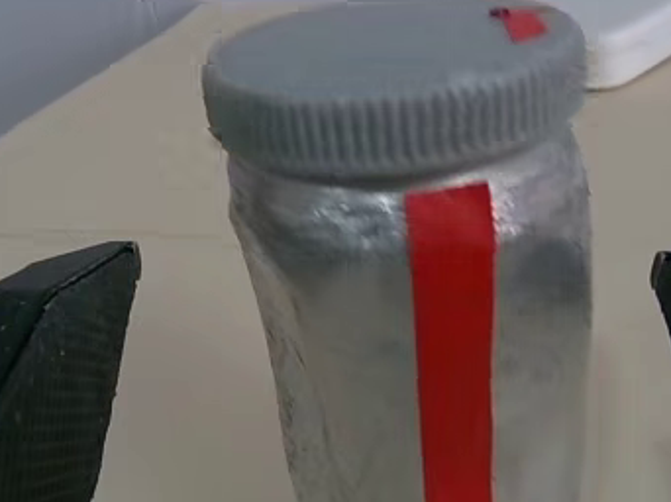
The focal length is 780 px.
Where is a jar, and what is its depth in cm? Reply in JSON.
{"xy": [411, 220], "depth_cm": 8.2}
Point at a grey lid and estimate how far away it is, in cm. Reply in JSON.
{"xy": [375, 89], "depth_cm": 7.7}
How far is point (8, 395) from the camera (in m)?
0.064
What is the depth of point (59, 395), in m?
0.074
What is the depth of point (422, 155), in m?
0.081
